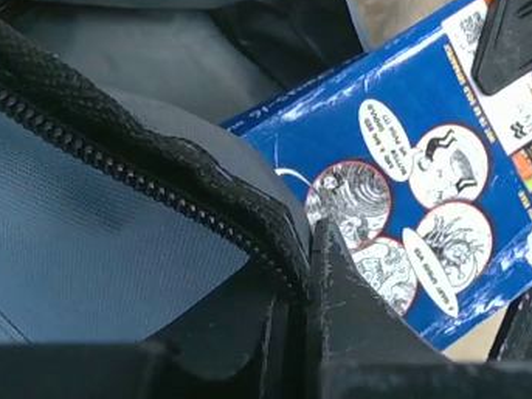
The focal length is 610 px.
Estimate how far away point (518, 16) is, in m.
0.254
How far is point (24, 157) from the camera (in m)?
0.198
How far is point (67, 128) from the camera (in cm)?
10.7
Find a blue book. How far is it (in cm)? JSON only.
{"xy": [459, 191], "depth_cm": 25.4}
